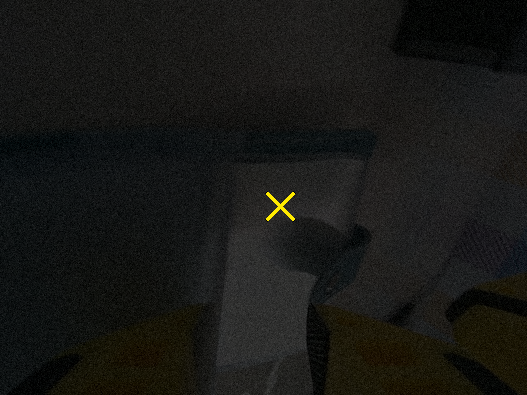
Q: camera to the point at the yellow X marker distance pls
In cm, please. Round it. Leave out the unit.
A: 11
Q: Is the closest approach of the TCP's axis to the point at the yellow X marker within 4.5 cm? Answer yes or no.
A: Yes
